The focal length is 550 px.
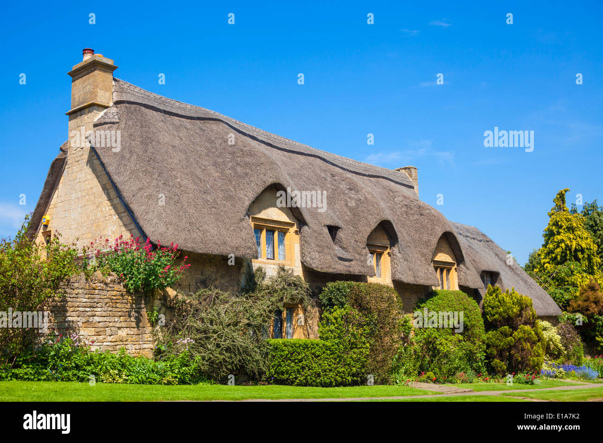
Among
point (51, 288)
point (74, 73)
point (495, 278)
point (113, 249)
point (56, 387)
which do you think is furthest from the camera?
point (495, 278)

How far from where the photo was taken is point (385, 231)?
20.8 m

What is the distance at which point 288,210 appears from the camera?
17438 millimetres

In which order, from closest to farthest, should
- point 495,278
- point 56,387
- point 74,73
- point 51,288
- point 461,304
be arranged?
point 56,387 → point 51,288 → point 74,73 → point 461,304 → point 495,278

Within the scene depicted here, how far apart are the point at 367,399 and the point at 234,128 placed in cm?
1169

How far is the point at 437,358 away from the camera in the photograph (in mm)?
19953

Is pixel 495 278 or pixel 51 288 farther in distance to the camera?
pixel 495 278

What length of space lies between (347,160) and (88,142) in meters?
13.0

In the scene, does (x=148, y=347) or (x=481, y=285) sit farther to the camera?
(x=481, y=285)

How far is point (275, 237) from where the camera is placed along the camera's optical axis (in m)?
17.2

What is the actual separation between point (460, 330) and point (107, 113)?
1510 cm

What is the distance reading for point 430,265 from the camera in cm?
2156

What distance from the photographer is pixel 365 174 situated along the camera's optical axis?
25.7 metres

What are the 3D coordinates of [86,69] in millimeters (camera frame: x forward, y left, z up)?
(16625, 6459, 4554)

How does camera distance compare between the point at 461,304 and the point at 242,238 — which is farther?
the point at 461,304

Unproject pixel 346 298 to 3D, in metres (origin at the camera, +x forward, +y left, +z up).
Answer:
(17.14, -1.40, -2.39)

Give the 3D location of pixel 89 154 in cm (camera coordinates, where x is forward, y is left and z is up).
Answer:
(1633, 625, 197)

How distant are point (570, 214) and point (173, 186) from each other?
31052 millimetres

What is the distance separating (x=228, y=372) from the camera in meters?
14.1

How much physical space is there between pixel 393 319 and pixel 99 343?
31.1ft

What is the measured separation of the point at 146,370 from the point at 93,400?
370cm

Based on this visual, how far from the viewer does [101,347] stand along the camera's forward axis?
1246 cm

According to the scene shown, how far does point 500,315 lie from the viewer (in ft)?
74.9
